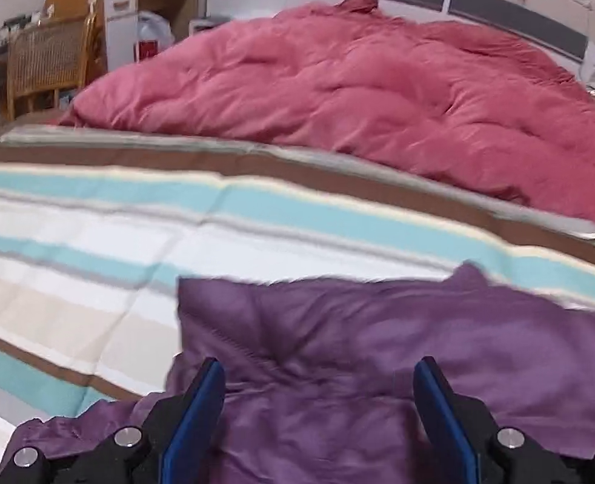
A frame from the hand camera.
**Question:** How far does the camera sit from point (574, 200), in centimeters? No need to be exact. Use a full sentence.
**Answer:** The distance between the lens and point (574, 200) is 42 cm.

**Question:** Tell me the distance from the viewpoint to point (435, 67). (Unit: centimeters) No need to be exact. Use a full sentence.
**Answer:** The range from the camera to point (435, 67) is 78 cm.

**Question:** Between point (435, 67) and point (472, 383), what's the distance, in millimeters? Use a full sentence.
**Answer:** Point (472, 383) lies at a distance from point (435, 67) of about 854 mm.

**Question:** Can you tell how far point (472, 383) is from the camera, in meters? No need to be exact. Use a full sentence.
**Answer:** In camera coordinates, point (472, 383) has a depth of 0.12 m.

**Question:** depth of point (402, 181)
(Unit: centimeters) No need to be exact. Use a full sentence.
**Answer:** The camera is separated from point (402, 181) by 36 cm.

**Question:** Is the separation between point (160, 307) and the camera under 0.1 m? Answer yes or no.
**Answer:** no

